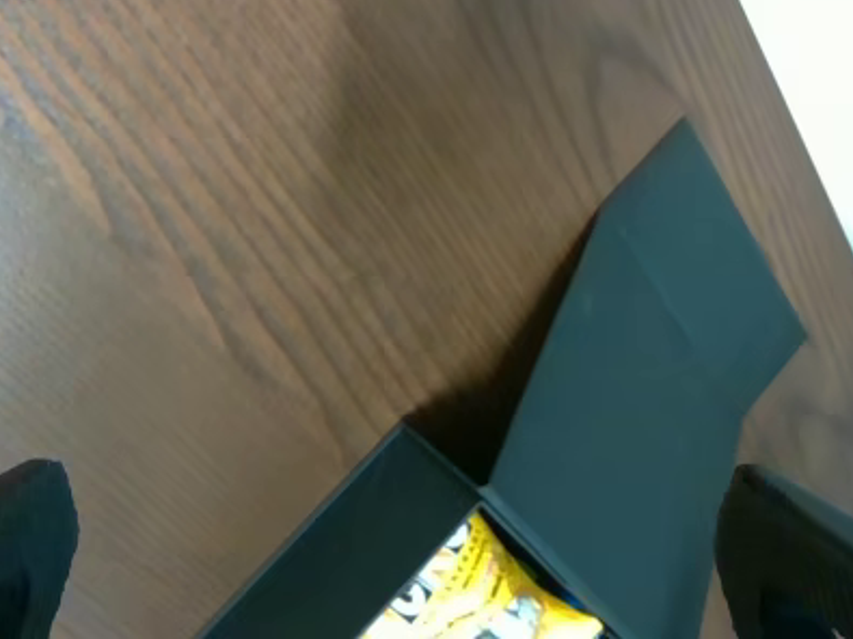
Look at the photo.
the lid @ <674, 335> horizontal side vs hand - right
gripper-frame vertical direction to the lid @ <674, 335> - down
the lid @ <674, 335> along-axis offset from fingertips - 29.2 cm
